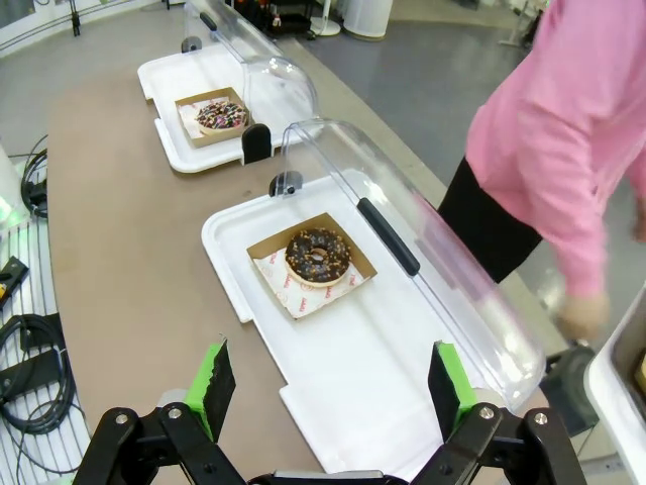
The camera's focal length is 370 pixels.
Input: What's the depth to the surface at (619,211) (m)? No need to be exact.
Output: roughly 2.3 m
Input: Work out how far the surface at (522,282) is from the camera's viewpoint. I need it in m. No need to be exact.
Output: roughly 1.7 m
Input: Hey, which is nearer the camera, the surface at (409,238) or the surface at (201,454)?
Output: the surface at (201,454)
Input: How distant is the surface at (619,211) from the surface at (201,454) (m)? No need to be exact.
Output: roughly 3.4 m
